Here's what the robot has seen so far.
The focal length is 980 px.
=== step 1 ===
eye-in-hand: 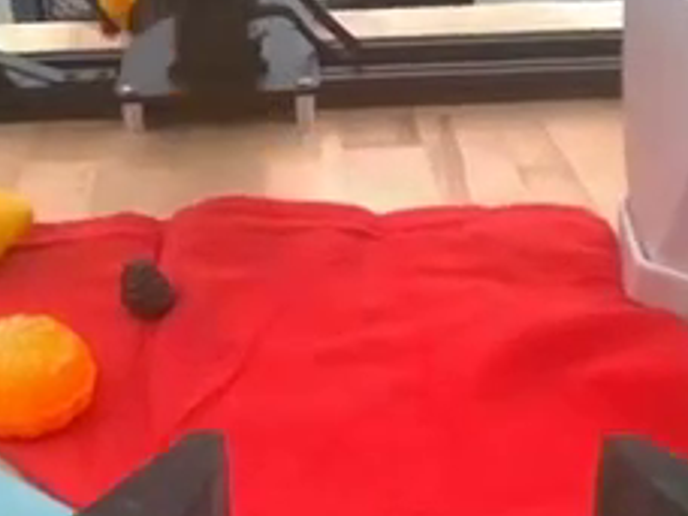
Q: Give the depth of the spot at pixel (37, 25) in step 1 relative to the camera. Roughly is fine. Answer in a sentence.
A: The spot at pixel (37, 25) in step 1 is at a depth of 74 centimetres.
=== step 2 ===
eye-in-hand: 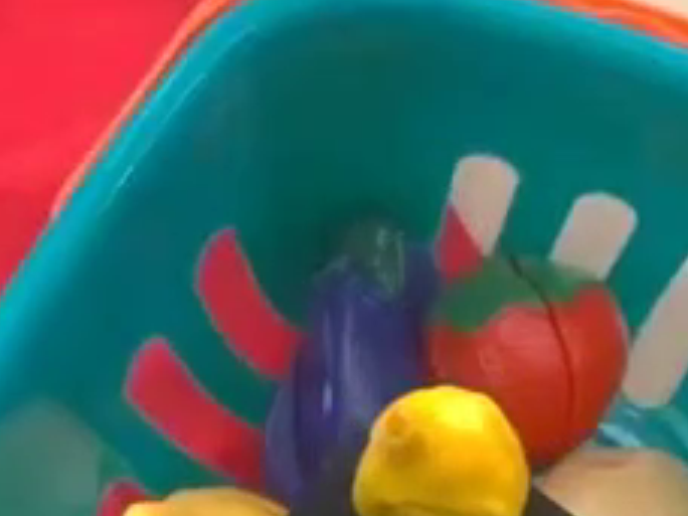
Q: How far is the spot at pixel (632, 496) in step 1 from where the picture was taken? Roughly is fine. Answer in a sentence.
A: The scene depth at the spot at pixel (632, 496) in step 1 is 10 centimetres.
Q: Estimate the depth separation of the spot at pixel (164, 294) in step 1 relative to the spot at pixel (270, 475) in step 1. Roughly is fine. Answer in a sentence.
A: Relative to the camera, the spot at pixel (164, 294) in step 1 is deeper than the spot at pixel (270, 475) in step 1 by 8 centimetres.
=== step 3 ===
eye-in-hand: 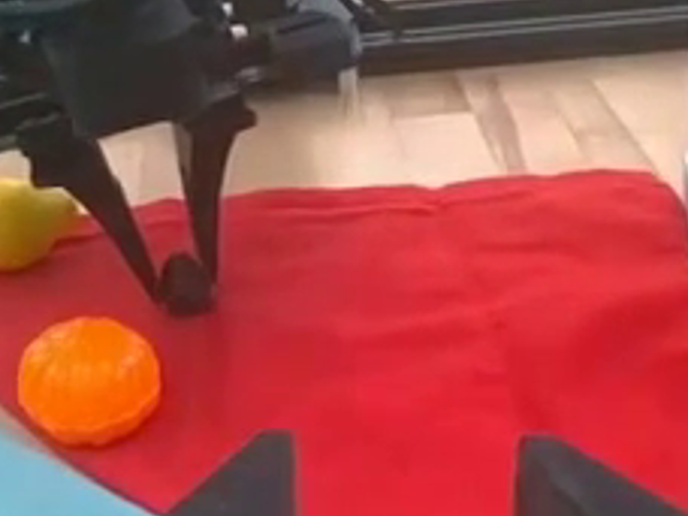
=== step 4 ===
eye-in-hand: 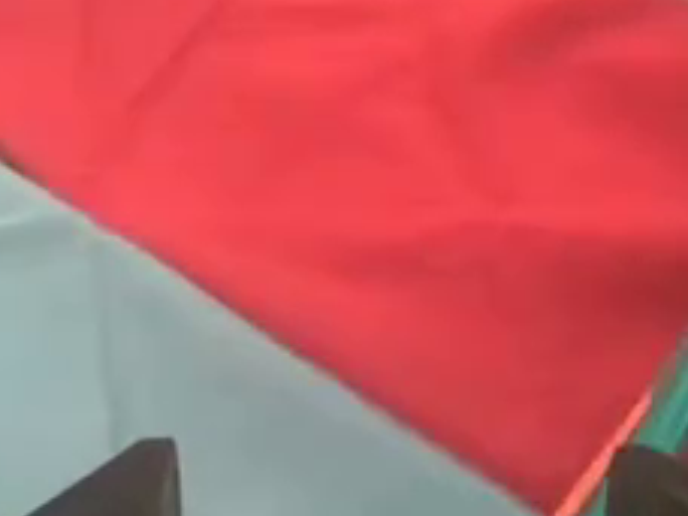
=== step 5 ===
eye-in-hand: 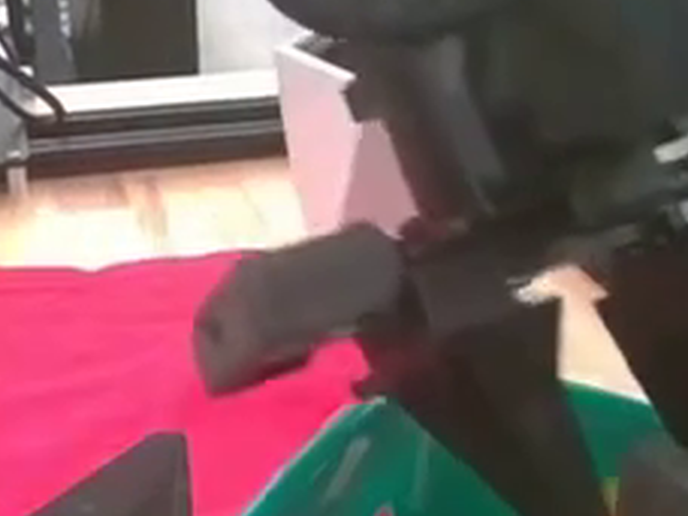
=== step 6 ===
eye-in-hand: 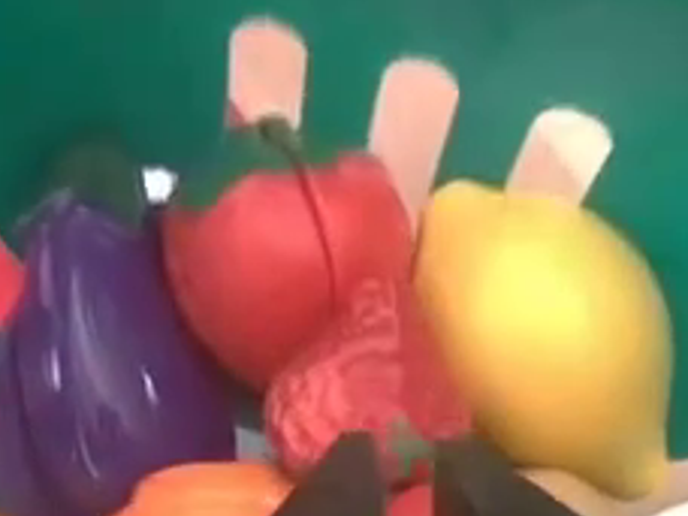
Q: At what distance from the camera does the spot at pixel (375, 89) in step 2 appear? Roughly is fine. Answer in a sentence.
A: Looking through the camera, the spot at pixel (375, 89) in step 2 is about 20 centimetres away.
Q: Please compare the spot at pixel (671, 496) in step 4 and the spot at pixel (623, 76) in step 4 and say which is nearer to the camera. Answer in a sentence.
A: Of the two, the spot at pixel (671, 496) in step 4 and the spot at pixel (623, 76) in step 4, the one nearest the camera is the spot at pixel (671, 496) in step 4.
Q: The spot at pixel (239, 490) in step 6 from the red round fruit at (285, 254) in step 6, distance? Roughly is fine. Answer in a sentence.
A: The segment joining the spot at pixel (239, 490) in step 6 and the red round fruit at (285, 254) in step 6 has a length of 4 centimetres.
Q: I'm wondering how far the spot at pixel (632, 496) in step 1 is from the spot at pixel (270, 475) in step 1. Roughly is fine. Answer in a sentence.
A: From the spot at pixel (270, 475) in step 1 to the spot at pixel (632, 496) in step 1 it is 27 centimetres.
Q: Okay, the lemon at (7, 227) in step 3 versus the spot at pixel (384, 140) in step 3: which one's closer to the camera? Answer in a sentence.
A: The lemon at (7, 227) in step 3 and the spot at pixel (384, 140) in step 3 differ in depth, and the closer of them is the lemon at (7, 227) in step 3.
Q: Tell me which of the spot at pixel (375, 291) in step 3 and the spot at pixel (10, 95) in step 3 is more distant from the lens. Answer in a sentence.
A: Given the spot at pixel (375, 291) in step 3 and the spot at pixel (10, 95) in step 3, the farther one from the lens is the spot at pixel (375, 291) in step 3.
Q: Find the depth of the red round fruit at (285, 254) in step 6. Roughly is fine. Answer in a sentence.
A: The scene depth at the red round fruit at (285, 254) in step 6 is 15 centimetres.
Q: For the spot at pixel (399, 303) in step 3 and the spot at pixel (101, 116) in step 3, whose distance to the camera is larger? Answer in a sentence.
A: Checking the spot at pixel (399, 303) in step 3 against the spot at pixel (101, 116) in step 3, the farther from the camera turns out to be the spot at pixel (399, 303) in step 3.
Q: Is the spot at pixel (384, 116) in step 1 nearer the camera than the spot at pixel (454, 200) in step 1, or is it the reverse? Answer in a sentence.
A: Weighing the spot at pixel (384, 116) in step 1 against the spot at pixel (454, 200) in step 1 for camera distance, the nearer is the spot at pixel (454, 200) in step 1.
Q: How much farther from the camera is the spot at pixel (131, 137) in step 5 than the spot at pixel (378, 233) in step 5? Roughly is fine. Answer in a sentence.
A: The depth of the spot at pixel (131, 137) in step 5 exceeds that of the spot at pixel (378, 233) in step 5 by 49 centimetres.
